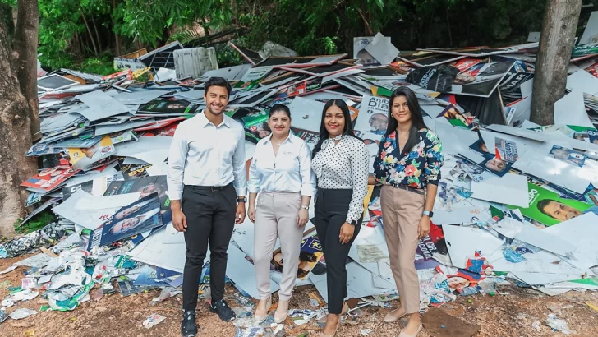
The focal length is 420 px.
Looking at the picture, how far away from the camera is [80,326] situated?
2.58 m

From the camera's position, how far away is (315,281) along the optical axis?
2963 mm

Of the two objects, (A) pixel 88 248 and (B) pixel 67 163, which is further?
(B) pixel 67 163

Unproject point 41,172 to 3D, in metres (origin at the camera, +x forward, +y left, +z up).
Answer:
(4.11, 2.51, -0.04)

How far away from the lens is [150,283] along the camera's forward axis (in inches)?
117

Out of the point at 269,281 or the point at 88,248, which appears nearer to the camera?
the point at 269,281

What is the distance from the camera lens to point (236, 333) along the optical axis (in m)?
2.48

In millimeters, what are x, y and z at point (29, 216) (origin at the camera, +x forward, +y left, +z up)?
(3863, 2475, -441)

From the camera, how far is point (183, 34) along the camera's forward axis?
31.1ft

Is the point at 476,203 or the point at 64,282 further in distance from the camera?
the point at 476,203

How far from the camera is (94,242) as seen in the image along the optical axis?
11.2 feet

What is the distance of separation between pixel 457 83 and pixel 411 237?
11.5 feet

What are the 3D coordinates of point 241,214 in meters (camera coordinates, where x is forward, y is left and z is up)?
(2.61, 0.35, -0.28)

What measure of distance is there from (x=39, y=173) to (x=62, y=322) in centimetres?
203

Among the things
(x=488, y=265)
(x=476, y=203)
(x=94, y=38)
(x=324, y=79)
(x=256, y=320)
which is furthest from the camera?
(x=94, y=38)

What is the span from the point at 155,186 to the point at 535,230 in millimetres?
3200

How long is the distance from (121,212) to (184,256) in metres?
0.82

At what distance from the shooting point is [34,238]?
359cm

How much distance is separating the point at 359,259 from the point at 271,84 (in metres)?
3.06

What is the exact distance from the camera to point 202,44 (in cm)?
952

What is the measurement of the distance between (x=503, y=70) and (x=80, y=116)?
4.99m

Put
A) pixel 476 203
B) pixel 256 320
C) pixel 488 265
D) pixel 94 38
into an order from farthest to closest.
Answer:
pixel 94 38, pixel 476 203, pixel 488 265, pixel 256 320

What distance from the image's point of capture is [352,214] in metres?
2.24
